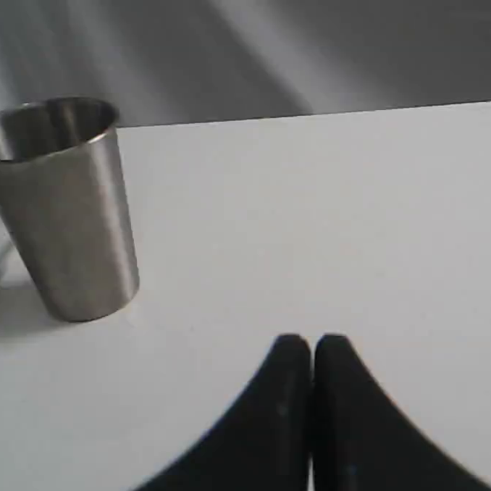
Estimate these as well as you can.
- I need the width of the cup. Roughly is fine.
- 3 inches
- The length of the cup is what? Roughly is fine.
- 5 inches
